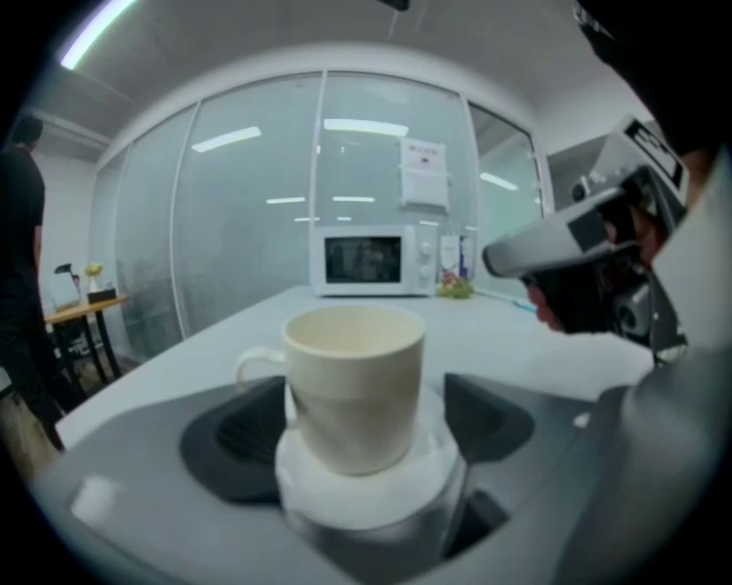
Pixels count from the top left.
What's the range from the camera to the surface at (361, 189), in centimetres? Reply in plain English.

Along the camera's viewing axis, the surface at (361, 189) is 88.9 centimetres out.

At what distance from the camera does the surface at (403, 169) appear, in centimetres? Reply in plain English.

The estimated depth of the surface at (403, 169) from the camera is 88.9 centimetres.

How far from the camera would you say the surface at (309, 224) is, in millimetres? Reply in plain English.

In camera coordinates, the surface at (309, 224) has a depth of 886 millimetres.

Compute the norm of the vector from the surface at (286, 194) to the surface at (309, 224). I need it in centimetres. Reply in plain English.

Measured point to point, the surface at (286, 194) and the surface at (309, 224) are 22.7 centimetres apart.

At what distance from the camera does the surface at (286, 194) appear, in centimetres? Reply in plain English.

The range from the camera to the surface at (286, 194) is 83.9 centimetres.

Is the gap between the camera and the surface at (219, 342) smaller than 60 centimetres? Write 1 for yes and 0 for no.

1

